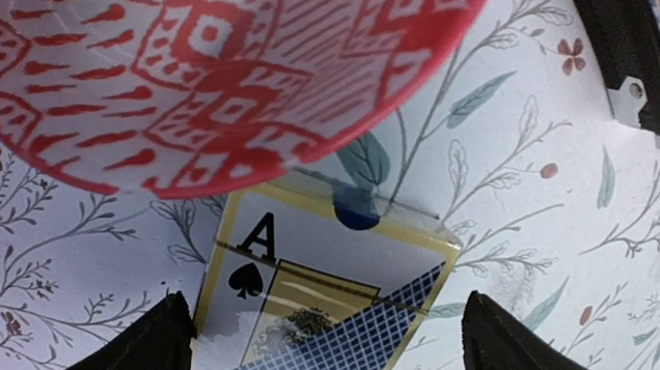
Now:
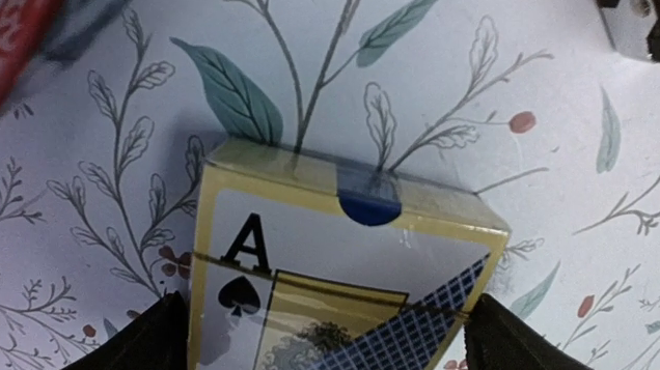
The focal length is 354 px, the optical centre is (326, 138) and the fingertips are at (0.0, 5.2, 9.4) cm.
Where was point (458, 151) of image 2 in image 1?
[506, 191]
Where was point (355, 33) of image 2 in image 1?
[447, 103]
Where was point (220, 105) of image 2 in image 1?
[343, 149]
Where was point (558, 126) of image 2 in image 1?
[573, 174]
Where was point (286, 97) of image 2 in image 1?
[395, 147]
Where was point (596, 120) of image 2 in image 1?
[598, 170]
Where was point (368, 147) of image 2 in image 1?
[447, 186]
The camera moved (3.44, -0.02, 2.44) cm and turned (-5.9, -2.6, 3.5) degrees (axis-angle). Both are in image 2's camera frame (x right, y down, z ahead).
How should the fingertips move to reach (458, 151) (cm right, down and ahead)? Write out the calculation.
In image 1: (506, 191)
Lens distortion: too large to triangulate
Depth ≈ 8.3 cm
Right of the camera = (x - centre x) · depth / focal length = (458 - 326) · 8.3 / 354 = 3.1 cm
Down from the camera = (y - centre y) · depth / focal length = (151 - 138) · 8.3 / 354 = 0.3 cm
Offset = (right, down, depth) - fingertips = (3.1, 0.3, 8.3) - (0.0, 5.2, 9.4) = (3.1, -4.9, -1.1) cm
Would the fingertips close on that exact spot? no
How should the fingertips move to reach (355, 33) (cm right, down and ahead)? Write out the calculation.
In image 1: (447, 103)
Lens distortion: small
With the camera's turn undone = (447, 103) rotated by (5.9, 2.6, -3.5) degrees = (464, 57)
Parallax in x = 464 - 355 = 109 px
Pixels from centre = 464 - 326 = 138 px
Depth = (focal length · move right - pixels from centre · move ahead) / parallax = (354 · 3.44 - 138 · 2.44) / 109 = (1217.76 - 336.72) / 109 = 881.04 / 109 = 8.1 cm
Right of the camera = (x - centre x) · depth / focal length = (355 - 326) · 8.1 / 354 = 0.7 cm
Down from the camera = (y - centre y) · depth / focal length = (33 - 138) · 8.1 / 354 = -2.4 cm
Offset = (right, down, depth) - fingertips = (0.7, -2.4, 8.1) - (0.0, 5.2, 9.4) = (0.7, -7.6, -1.3) cm
Would the fingertips close on that exact spot? no
